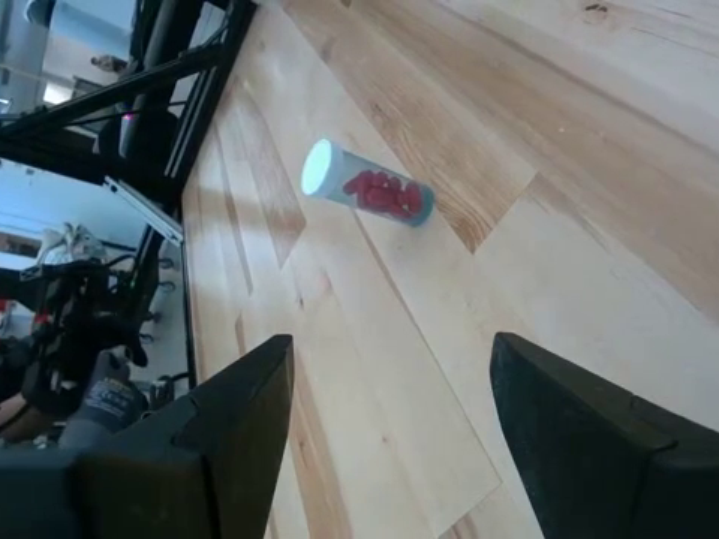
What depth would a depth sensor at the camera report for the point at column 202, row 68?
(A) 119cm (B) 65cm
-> B
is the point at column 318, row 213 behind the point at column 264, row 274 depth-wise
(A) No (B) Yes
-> A
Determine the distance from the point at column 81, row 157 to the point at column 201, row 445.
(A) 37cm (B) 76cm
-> B
